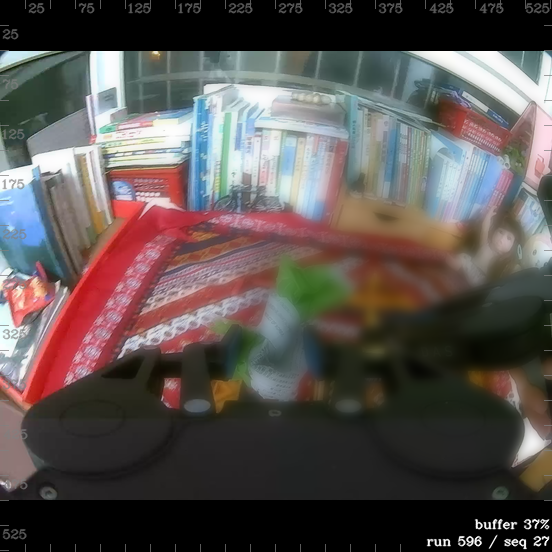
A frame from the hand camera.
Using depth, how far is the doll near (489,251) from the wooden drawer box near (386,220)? 12.1 inches
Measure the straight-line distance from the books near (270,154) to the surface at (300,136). 3.3 inches
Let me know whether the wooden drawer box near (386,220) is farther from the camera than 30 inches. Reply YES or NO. NO
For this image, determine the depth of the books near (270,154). 21.4 inches
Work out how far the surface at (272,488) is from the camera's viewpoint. 1.4 inches
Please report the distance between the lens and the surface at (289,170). 23.2 inches
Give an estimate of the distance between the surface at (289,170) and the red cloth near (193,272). 12.9 inches
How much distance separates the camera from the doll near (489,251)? 19.4 inches
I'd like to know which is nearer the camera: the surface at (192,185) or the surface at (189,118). The surface at (189,118)
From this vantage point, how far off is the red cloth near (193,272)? 18.8 inches
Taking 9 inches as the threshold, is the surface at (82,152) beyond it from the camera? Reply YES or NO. YES
